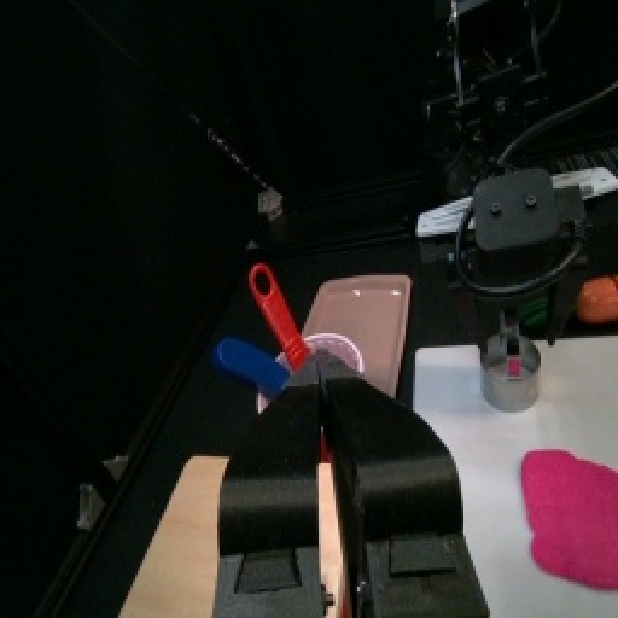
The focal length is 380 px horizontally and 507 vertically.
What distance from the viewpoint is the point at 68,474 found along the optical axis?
0.42 metres

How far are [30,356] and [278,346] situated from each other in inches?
11.91

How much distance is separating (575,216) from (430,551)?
26.3 centimetres

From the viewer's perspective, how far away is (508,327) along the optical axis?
34.7 cm

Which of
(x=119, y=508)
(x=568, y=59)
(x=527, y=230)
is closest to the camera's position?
(x=527, y=230)

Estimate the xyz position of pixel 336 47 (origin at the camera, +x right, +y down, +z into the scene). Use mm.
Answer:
(53, -376, 715)

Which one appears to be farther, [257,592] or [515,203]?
[515,203]

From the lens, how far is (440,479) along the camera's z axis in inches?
2.85

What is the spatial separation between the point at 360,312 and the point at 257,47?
1.579 ft

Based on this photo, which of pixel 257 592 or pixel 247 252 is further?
pixel 247 252

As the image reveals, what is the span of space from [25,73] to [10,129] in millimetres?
53

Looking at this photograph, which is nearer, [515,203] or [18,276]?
[515,203]

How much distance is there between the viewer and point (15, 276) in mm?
379

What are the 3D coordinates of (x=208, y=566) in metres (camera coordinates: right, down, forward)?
(-0.067, 0.128, 0.250)

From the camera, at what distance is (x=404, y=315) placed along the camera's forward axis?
20.09 inches

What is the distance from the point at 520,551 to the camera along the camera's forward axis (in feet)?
0.97

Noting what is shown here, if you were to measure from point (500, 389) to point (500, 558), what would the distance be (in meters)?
0.12

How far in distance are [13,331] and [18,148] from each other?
5.63 inches

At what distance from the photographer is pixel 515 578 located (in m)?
0.28

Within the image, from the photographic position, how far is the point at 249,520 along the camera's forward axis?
2.76 inches

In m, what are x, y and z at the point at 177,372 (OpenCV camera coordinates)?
(-0.200, 0.071, 0.573)

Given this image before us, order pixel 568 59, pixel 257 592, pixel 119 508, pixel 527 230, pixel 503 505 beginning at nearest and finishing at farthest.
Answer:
pixel 257 592, pixel 527 230, pixel 503 505, pixel 119 508, pixel 568 59

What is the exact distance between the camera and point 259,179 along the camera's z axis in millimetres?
857
